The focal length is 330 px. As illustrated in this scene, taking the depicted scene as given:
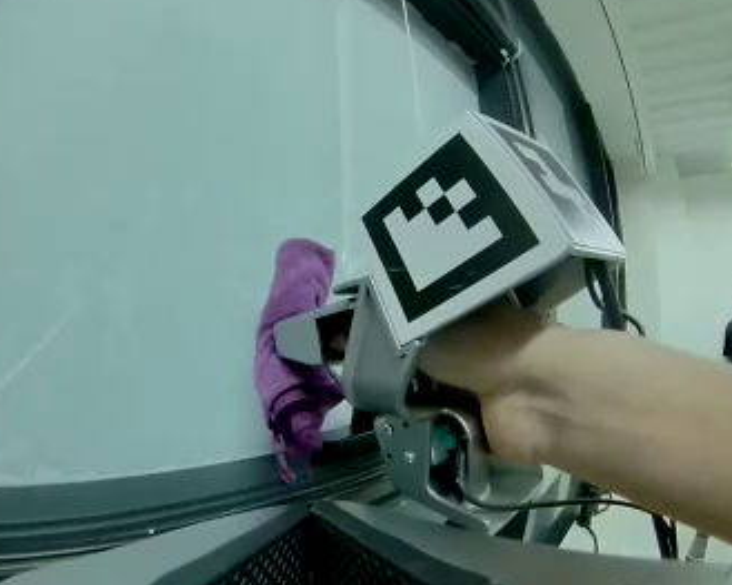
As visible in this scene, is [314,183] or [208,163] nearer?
[208,163]

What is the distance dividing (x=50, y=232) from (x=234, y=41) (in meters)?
0.261

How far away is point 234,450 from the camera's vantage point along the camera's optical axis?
10.08 inches

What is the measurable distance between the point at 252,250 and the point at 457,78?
60.2cm

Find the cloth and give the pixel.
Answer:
(297, 290)

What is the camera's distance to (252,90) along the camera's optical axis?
29.7cm

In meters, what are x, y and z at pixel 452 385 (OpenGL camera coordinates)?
(0.039, -0.040, -0.145)

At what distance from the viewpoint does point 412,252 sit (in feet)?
0.408

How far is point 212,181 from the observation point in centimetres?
26.1

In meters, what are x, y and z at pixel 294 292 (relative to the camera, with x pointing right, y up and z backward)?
(-0.051, 0.000, -0.239)

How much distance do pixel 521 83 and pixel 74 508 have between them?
959 mm

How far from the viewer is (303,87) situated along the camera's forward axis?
0.345m

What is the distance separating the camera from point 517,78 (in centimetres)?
66.8

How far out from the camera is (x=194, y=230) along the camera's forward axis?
0.247m

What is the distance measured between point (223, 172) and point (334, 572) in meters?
0.292

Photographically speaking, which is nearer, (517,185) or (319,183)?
(517,185)

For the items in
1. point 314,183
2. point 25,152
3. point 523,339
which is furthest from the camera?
point 314,183

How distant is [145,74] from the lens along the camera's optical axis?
8.66 inches
